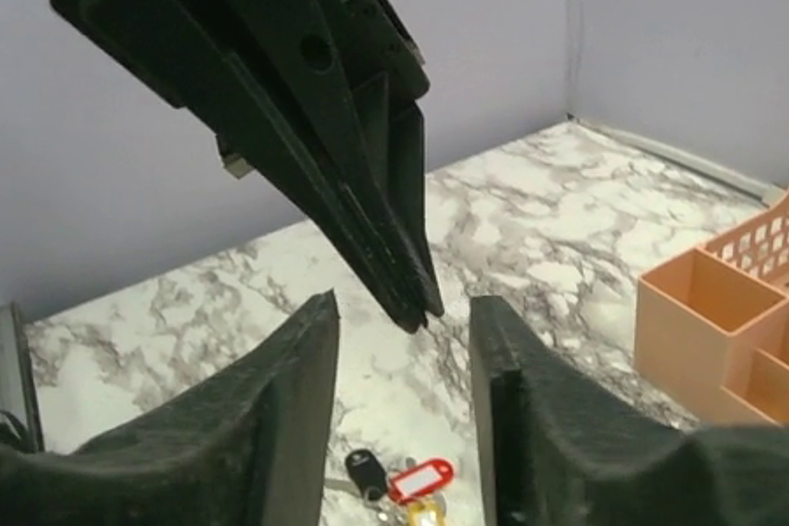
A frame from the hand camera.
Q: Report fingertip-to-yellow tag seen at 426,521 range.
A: 13.4 inches
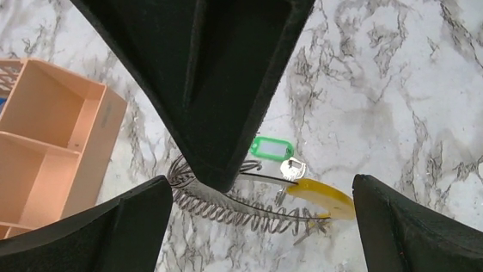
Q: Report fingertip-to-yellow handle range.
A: 1.9 inches
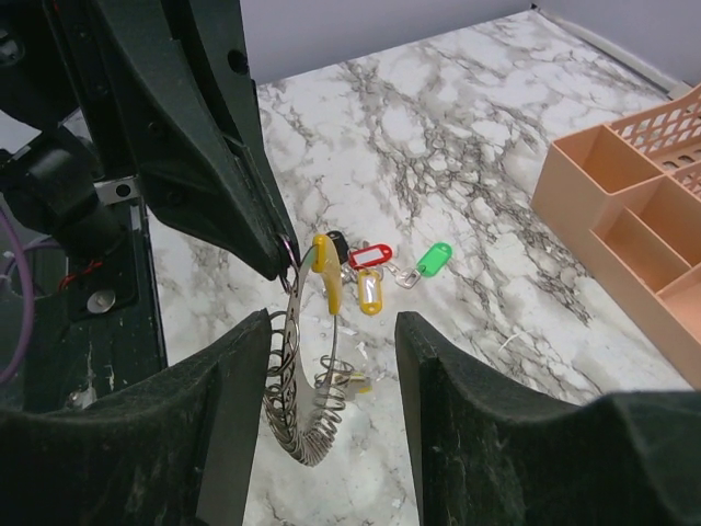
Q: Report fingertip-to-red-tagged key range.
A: 12.1 inches
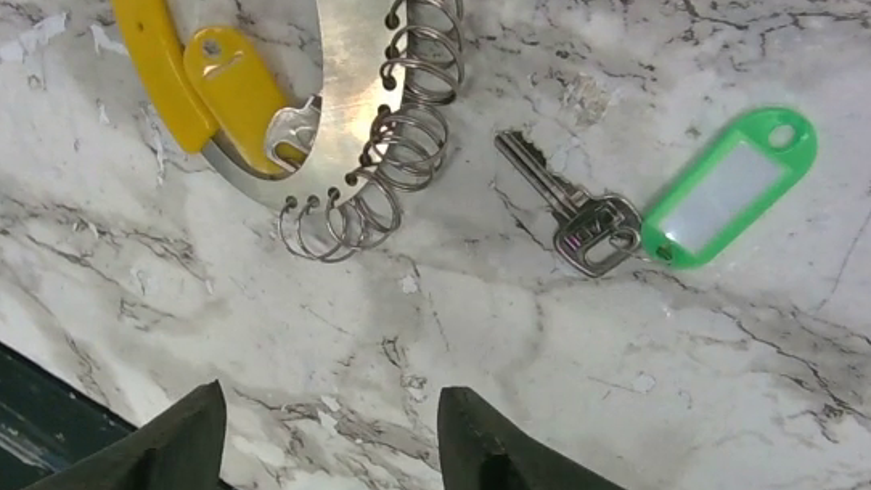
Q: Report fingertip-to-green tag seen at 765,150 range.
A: 4.9 inches
